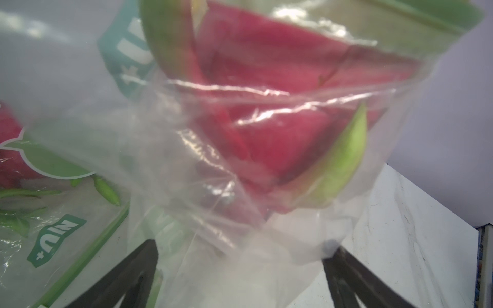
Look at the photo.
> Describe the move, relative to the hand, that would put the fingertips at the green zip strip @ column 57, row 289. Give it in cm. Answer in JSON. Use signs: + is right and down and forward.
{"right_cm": -18.7, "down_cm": 10.6, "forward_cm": 3.4}
